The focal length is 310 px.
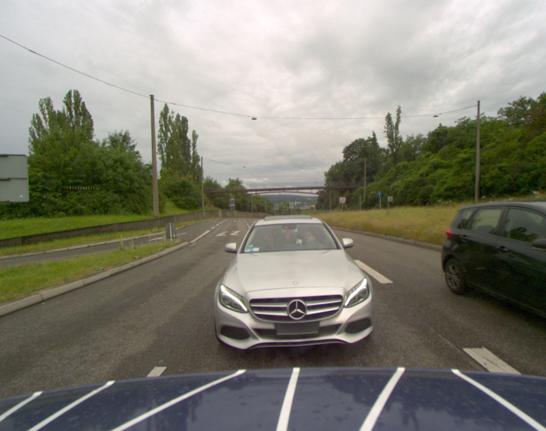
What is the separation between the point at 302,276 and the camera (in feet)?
11.9

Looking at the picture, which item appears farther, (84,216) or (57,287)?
(84,216)

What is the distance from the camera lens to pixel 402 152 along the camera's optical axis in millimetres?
69219

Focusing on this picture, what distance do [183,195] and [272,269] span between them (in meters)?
48.1

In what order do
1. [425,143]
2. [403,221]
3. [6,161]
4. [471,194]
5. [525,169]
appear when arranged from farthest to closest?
[425,143] > [471,194] > [525,169] > [403,221] > [6,161]

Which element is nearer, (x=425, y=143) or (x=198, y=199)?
(x=198, y=199)

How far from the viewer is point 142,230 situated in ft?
82.1

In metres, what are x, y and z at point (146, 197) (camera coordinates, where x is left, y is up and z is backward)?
(12.64, 1.80, -32.69)

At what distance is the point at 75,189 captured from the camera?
30.4 m

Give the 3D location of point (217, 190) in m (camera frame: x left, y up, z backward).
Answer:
(12.93, 5.99, -75.74)

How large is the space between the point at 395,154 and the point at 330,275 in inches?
2949

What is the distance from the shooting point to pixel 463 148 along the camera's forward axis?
4927cm

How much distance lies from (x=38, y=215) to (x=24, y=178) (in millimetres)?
21496

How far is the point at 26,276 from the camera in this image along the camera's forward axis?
8.64m

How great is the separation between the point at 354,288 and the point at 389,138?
7487cm

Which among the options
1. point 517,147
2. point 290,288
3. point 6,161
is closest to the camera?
point 290,288

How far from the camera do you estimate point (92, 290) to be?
24.2ft

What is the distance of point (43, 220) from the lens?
24.4 m

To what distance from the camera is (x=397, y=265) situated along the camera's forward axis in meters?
8.61

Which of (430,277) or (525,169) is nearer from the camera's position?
(430,277)

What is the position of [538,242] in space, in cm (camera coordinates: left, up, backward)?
(-311, -31, -337)

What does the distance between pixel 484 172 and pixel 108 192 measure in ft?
127

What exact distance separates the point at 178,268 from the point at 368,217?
16265 millimetres
